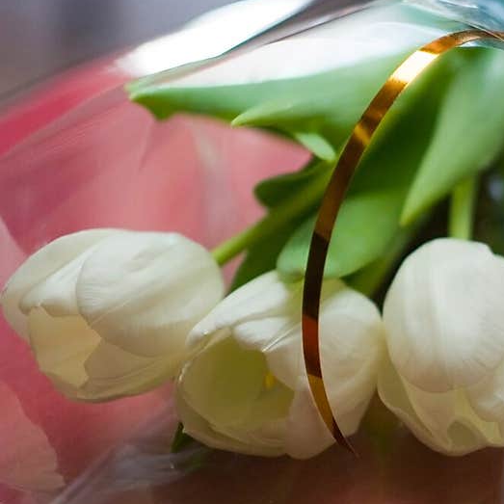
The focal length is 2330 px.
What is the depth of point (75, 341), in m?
0.622
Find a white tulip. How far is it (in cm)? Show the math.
Position in the image: (461, 346)
Opposite edges: (450, 454), (470, 243)
Apparent size = √((470 − 450)² + (454 − 243)²) = 212 px
Physical size ≈ 5.5 cm
Distance = focal length × physical size / apparent size = 2330 × 5.5 / 212 = 60.4 cm
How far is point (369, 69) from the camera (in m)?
0.658
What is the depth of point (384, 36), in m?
0.664
